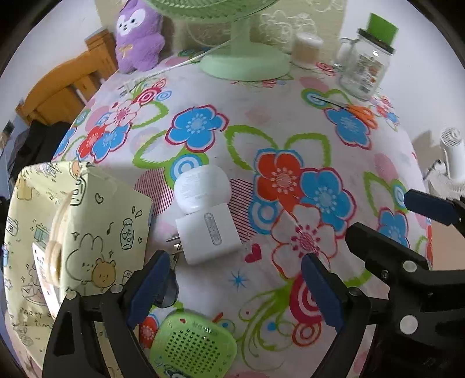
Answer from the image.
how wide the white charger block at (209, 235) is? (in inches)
1.7in

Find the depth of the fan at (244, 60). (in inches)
9.4in

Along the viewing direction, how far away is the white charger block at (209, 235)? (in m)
0.136m

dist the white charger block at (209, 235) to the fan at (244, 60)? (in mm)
293mm

